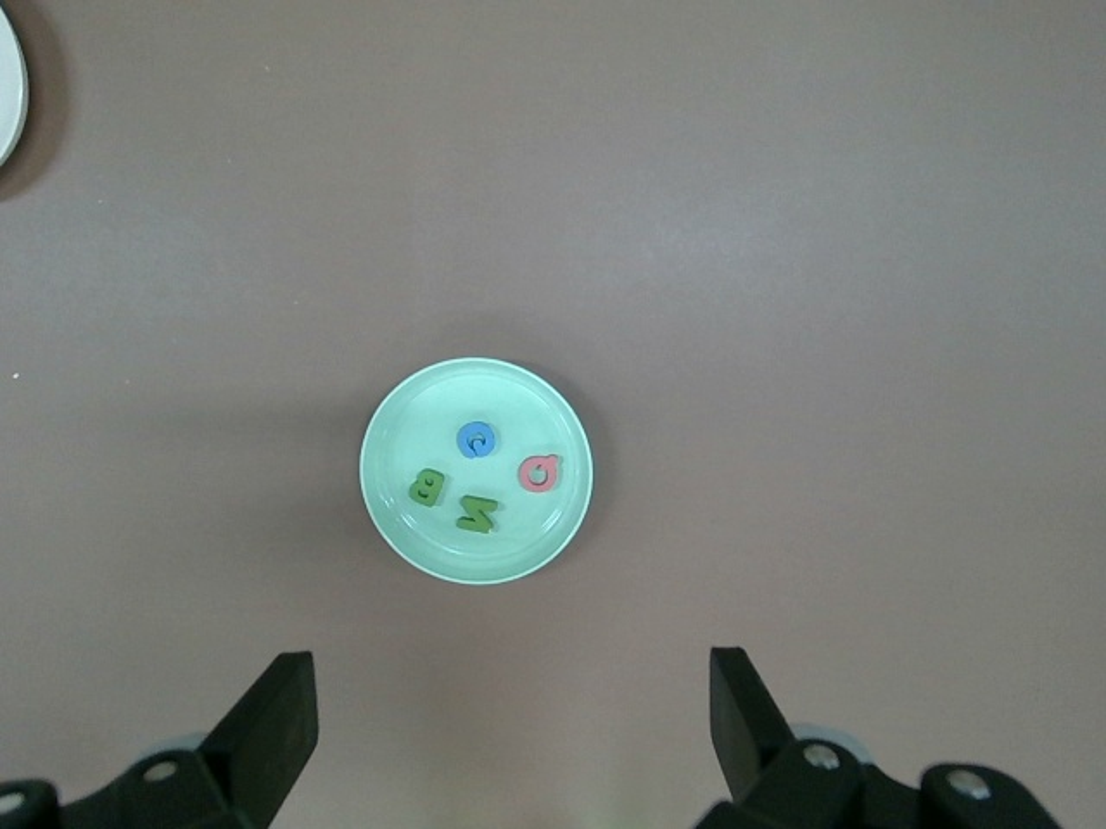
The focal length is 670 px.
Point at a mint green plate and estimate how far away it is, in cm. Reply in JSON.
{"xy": [474, 453], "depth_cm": 58.7}
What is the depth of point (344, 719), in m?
0.638
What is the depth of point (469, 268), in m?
0.570
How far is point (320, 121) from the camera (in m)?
0.556
